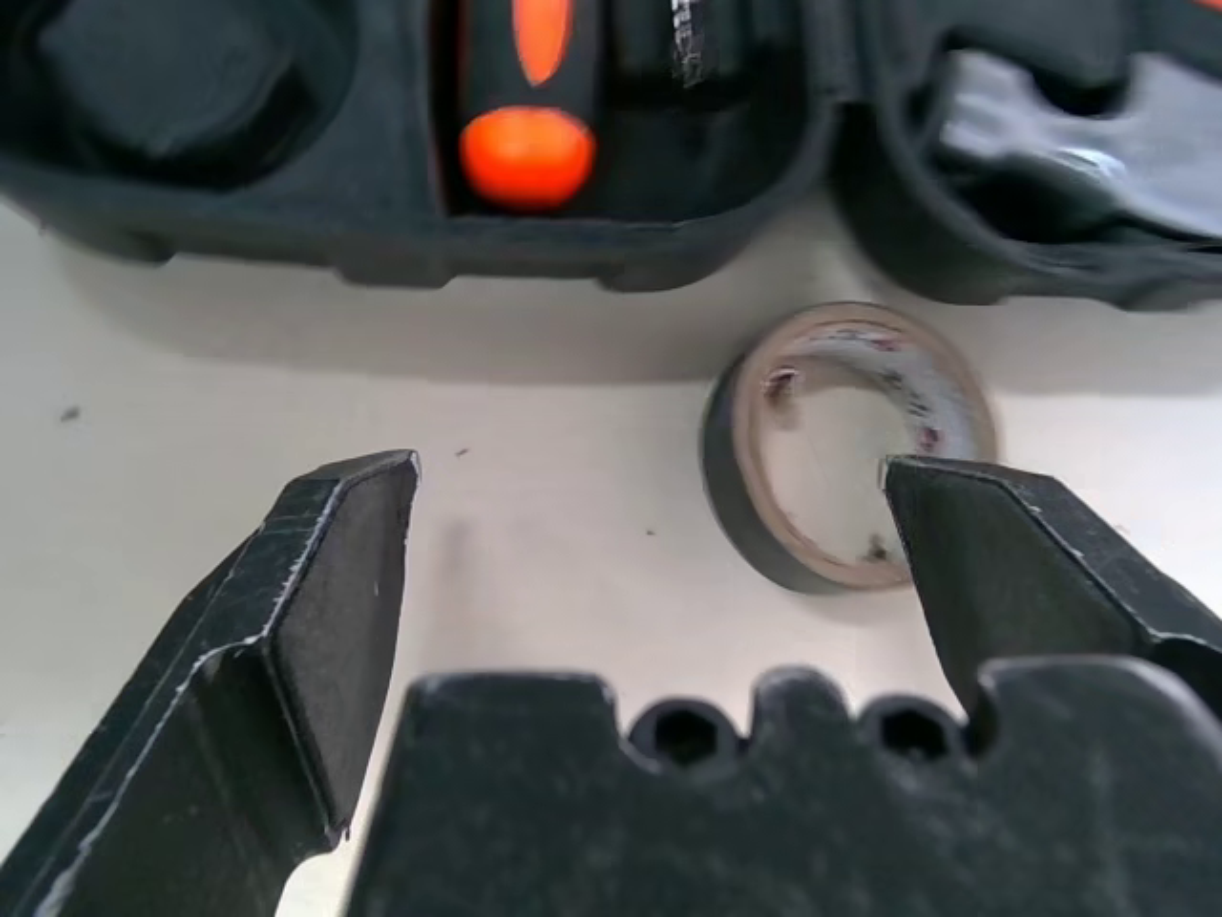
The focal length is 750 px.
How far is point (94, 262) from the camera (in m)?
0.12
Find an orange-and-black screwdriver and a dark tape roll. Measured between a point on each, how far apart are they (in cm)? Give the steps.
Orange-and-black screwdriver: at (531, 52), depth ≈ 12.1 cm
Dark tape roll: at (757, 526), depth ≈ 12.7 cm
Gap in the image plane ≈ 8.6 cm
Depth gap = 12.7 − 12.1 = 0.6 cm
Total distance = √(gap in the image plane² + depth gap²) = √(8.6² + 0.6²) = 8.6 cm
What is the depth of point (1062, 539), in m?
0.07
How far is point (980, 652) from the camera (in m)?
0.08
